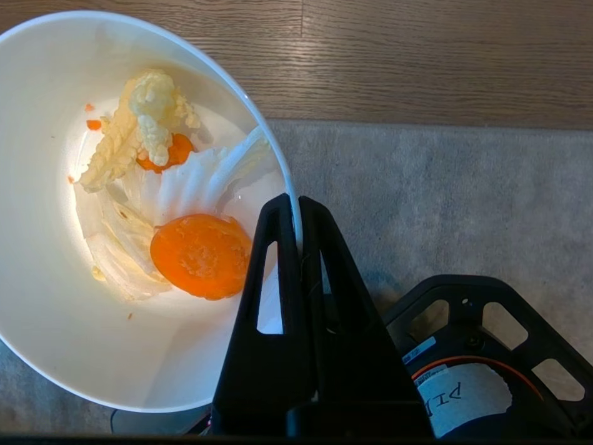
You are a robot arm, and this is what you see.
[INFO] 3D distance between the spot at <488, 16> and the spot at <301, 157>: 38.8 centimeters
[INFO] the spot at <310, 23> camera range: 69.6 centimeters
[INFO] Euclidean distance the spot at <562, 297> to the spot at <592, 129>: 30.9 centimeters
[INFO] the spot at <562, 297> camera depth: 78.9 centimeters
